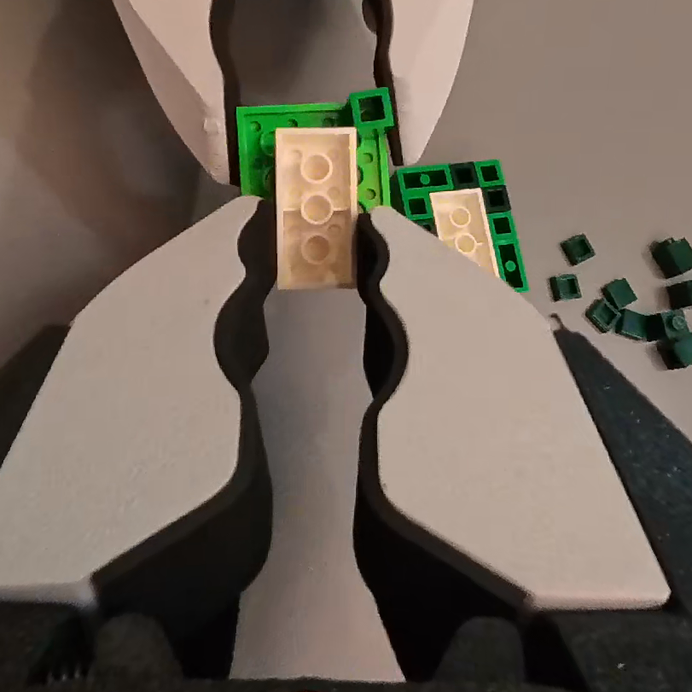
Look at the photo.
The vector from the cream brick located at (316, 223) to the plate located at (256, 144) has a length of 2.5 cm.
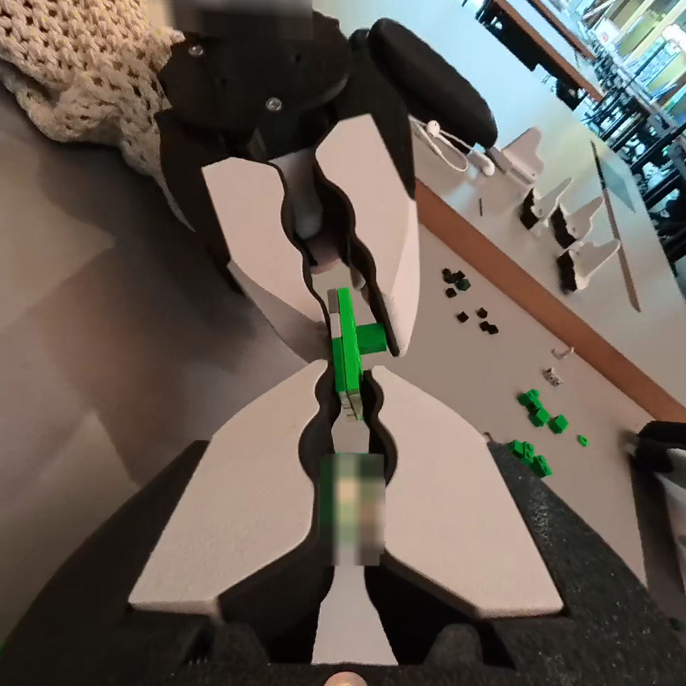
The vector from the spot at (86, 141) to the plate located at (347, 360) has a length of 24.5 cm.
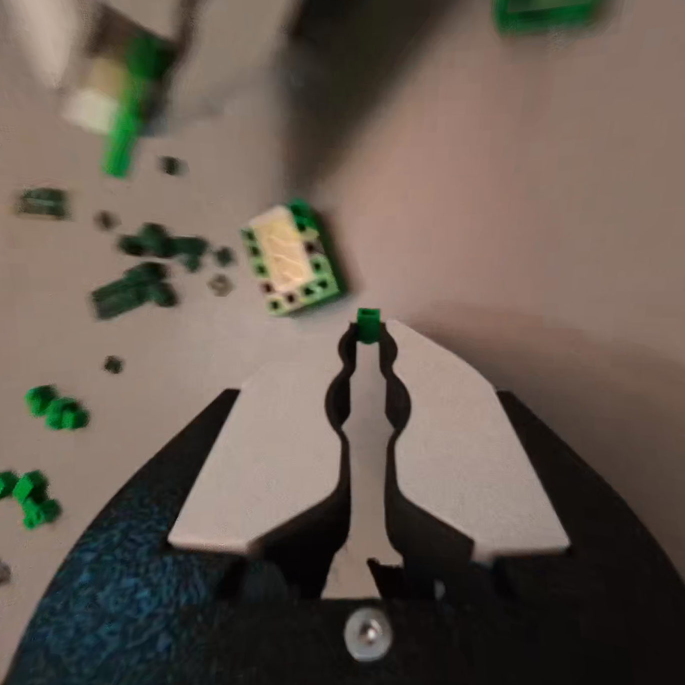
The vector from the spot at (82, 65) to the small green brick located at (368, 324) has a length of 11.1 cm.
